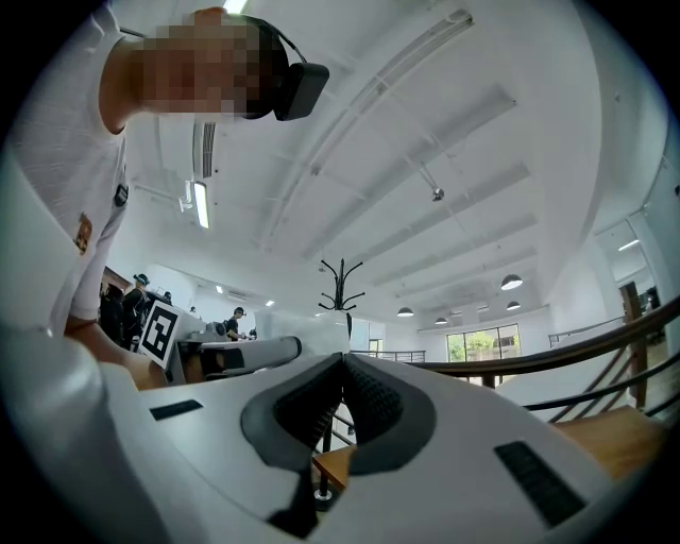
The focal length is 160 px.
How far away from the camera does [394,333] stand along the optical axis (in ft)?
22.329

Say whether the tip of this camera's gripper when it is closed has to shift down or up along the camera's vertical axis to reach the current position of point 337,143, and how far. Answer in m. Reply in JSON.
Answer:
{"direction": "up", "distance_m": 1.989}

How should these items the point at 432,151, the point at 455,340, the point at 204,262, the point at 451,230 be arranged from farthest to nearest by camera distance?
the point at 455,340
the point at 204,262
the point at 451,230
the point at 432,151

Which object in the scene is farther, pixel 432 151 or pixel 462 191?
pixel 462 191

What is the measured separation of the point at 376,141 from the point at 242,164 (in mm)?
2367

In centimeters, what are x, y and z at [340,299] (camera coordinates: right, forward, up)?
(-1.4, 122.5, -21.0)

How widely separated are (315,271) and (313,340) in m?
5.667

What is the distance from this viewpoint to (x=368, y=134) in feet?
6.689

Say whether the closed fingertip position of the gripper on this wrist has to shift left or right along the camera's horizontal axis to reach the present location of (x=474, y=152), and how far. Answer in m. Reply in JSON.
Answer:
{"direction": "right", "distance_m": 2.296}

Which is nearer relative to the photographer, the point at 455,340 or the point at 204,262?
the point at 204,262

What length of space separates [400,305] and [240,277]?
6.658 meters

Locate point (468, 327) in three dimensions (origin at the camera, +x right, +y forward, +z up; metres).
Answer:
(5.509, 5.825, -2.460)

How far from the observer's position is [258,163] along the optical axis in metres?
2.361

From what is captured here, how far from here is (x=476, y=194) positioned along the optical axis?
2672 millimetres

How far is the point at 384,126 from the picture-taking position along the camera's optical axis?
1911 millimetres

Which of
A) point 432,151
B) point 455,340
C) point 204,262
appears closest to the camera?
point 432,151

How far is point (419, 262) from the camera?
5.171 metres

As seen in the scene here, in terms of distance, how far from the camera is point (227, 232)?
406.1cm

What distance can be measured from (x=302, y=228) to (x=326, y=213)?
88.5cm

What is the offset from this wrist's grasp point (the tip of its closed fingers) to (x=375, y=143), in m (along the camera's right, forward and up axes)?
(0.542, 2.069, 2.113)

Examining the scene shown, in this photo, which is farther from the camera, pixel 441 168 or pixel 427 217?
pixel 427 217

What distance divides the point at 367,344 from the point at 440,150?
704.4 centimetres

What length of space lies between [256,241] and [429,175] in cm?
454.3

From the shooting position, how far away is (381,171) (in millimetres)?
2633

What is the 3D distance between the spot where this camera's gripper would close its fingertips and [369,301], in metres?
6.847

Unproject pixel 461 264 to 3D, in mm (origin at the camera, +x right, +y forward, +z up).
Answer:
(3996, 4694, 259)

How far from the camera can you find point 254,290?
5544 mm
